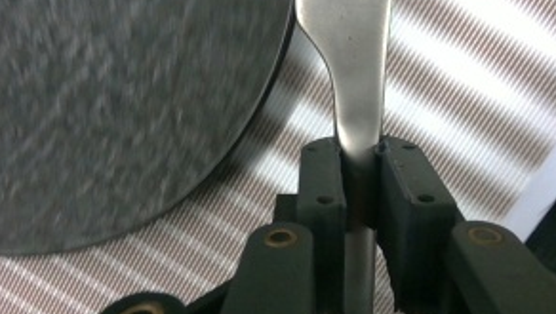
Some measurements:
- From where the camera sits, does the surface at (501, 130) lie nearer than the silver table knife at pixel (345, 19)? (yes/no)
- No
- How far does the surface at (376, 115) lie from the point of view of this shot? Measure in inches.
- Roughly 3.5 in
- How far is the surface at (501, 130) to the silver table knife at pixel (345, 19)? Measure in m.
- Roughly 0.096 m
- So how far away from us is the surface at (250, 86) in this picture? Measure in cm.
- Roughly 14.4 cm
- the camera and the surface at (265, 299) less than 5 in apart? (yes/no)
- Yes
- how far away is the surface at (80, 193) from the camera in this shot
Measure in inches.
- Roughly 6.3 in
